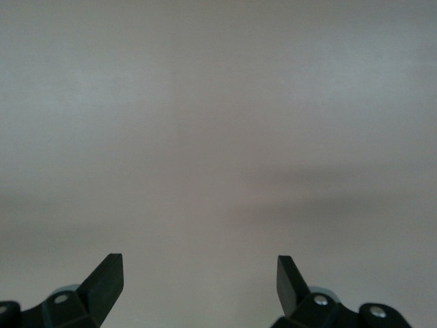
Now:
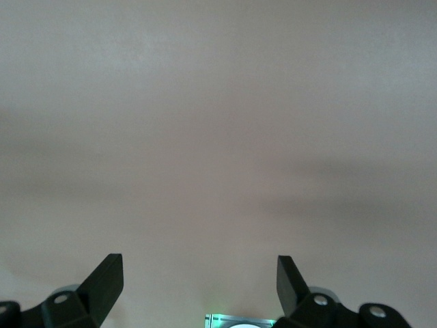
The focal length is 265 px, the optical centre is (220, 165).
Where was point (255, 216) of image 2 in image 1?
[222, 242]
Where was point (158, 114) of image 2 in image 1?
[105, 152]
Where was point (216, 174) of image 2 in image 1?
[175, 205]
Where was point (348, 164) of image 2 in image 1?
[305, 174]
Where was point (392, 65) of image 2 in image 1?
[326, 74]
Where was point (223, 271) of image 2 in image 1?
[199, 307]
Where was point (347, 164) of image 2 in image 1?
[303, 174]
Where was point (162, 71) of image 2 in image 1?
[103, 108]
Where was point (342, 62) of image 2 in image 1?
[280, 77]
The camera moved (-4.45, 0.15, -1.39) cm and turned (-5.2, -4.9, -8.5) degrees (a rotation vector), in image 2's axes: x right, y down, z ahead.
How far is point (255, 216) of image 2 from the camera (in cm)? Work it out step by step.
In image 1: (222, 242)
Lens distortion: small
With the camera's turn undone = (222, 242) rotated by (5.2, 4.9, 8.5) degrees = (235, 218)
Shift in x = 235 - 255 = -20 px
Pixels from centre = 235 - 220 = 15 px
Depth = (focal length · move right - pixels from centre · move ahead) / shift = (265 · (-4.45) - 15 · (-1.39)) / (-20) = (-1179.25 - (-20.85)) / (-20) = -1158.4 / (-20) = 57.9 cm
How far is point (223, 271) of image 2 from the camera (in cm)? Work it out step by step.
In image 1: (199, 307)
Lens distortion: small
With the camera's turn undone = (199, 307) rotated by (5.2, 4.9, 8.5) degrees = (204, 274)
Shift in x = 204 - 223 = -19 px
Pixels from centre = 204 - 220 = -16 px
Depth = (focal length · move right - pixels from centre · move ahead) / shift = (265 · (-4.45) - (-16) · (-1.39)) / (-19) = (-1179.25 - 22.24) / (-19) = -1201.49 / (-19) = 63.2 cm
